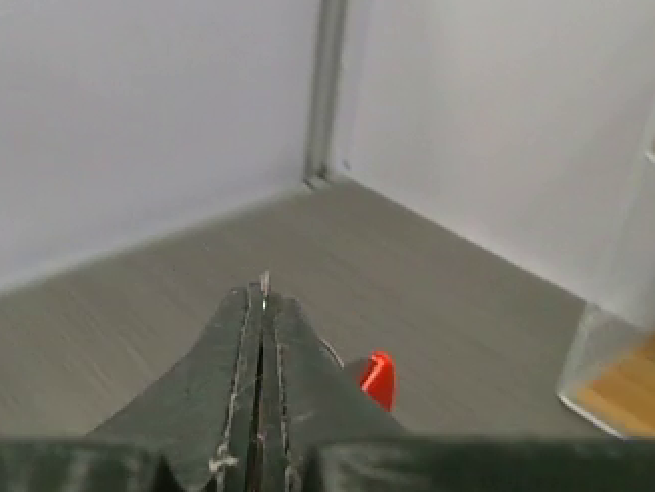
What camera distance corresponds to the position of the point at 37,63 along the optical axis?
29.33 inches

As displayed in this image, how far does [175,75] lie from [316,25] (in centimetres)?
21.1

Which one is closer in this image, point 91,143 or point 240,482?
point 240,482

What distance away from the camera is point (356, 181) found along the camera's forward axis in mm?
1080

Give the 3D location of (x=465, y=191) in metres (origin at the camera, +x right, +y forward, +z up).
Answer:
(0.163, 0.953, 0.065)

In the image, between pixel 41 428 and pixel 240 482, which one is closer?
pixel 240 482

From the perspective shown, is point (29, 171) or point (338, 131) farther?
point (338, 131)

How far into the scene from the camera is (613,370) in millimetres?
741

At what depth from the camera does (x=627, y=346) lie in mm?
766

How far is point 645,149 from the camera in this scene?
1.882 feet

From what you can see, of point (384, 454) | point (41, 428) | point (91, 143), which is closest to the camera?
point (384, 454)

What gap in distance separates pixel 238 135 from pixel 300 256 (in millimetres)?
184

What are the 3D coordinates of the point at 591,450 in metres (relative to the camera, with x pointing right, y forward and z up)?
(0.012, 0.036, -0.009)

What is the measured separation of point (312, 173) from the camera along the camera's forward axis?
109.0 centimetres

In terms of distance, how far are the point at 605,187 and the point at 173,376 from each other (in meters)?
0.785

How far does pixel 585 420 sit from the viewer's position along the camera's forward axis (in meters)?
0.696

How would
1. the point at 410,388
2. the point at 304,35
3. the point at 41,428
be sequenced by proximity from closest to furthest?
the point at 41,428 → the point at 410,388 → the point at 304,35

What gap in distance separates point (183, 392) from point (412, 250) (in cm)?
84.5

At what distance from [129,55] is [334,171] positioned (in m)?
0.369

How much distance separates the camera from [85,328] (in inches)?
29.10

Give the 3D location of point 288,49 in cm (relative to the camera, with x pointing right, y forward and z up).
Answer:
(-4.9, 96.1, 24.3)

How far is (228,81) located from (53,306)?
1.100ft

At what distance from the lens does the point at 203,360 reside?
10.6cm
